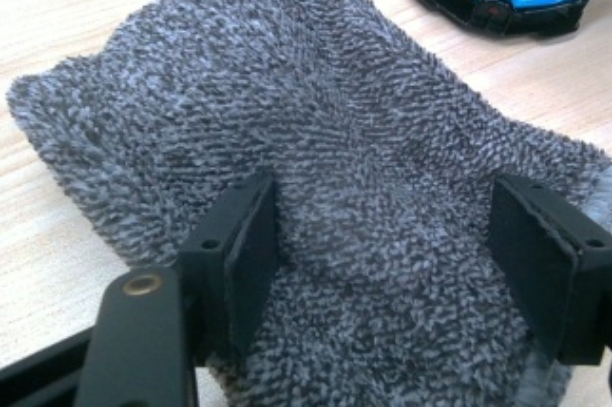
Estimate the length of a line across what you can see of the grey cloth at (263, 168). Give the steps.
Actual size ≈ 12.5 cm
Opposite edges: (100, 54), (565, 380)
Size in the image = √((565 − 100)² + (380 − 54)²) = 568 px
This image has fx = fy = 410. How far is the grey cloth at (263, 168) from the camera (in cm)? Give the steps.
Depth = focal length × actual size / size in the image = 410 × 12.5 / 568 = 9.0 cm
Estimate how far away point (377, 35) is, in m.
0.111
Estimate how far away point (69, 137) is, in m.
0.084
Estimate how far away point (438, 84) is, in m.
0.105
